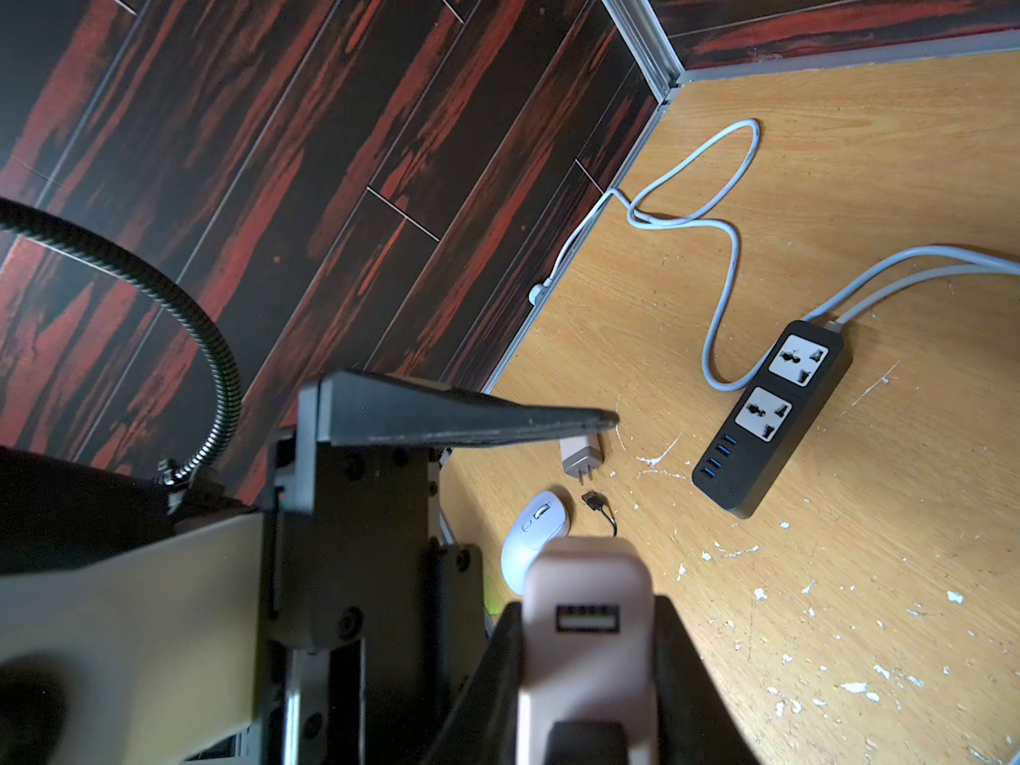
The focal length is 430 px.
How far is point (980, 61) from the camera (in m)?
0.372
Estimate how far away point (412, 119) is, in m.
0.547
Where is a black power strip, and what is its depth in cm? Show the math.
Location: (785, 396)
Edge pixels: (715, 502), (829, 329)
Size in the image = √((829 − 715)² + (502 − 329)²) = 207 px
Real size ≈ 15.7 cm
Depth = focal length × real size ÷ size in the image = 430 × 15.7 ÷ 207 = 32.6 cm
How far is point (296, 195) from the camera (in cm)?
51.6
